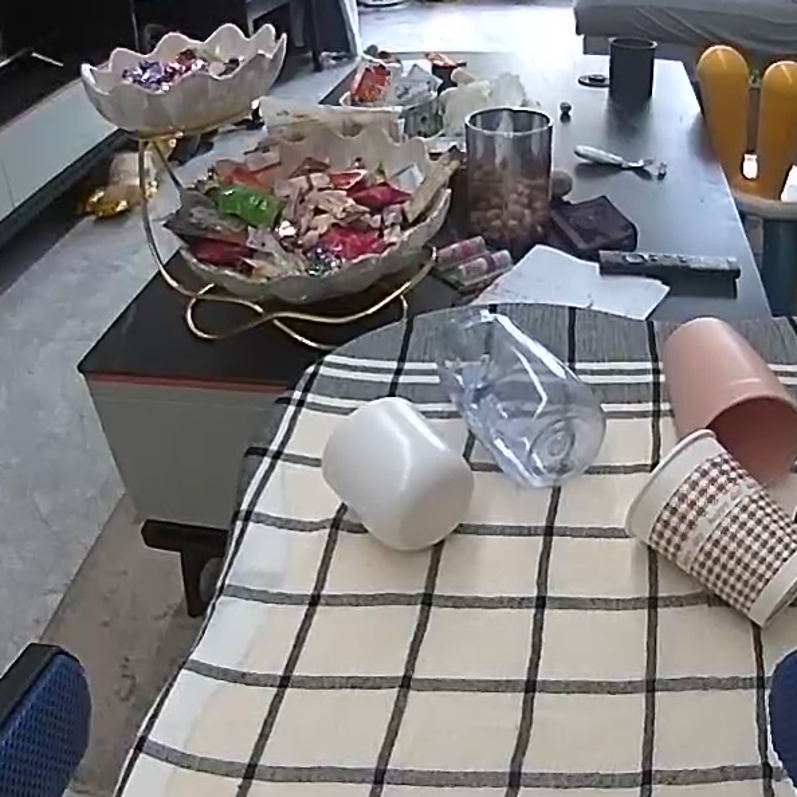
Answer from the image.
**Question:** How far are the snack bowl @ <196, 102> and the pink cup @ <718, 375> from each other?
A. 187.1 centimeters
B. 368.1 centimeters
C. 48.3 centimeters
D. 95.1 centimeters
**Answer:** C.

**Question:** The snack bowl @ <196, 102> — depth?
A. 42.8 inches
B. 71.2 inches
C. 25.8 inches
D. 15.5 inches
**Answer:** C.

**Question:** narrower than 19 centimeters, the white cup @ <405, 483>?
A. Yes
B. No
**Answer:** A.

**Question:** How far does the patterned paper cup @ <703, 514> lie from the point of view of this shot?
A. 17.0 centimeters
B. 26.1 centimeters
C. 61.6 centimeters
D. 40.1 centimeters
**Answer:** D.

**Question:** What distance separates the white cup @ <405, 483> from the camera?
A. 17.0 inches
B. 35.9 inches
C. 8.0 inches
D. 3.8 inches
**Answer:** A.

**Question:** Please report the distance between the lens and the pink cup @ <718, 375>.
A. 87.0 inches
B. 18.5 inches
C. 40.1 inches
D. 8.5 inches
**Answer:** B.

